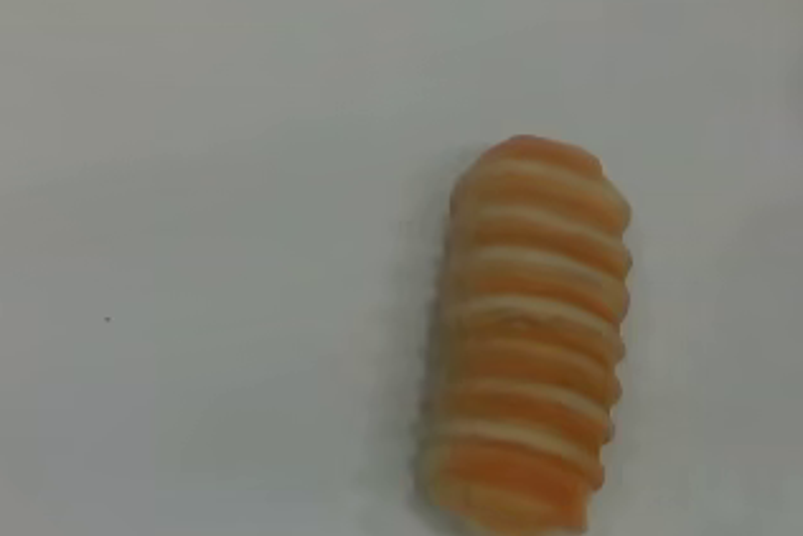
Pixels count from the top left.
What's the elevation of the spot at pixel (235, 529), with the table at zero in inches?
0.0 inches.
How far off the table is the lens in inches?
18.4 inches.
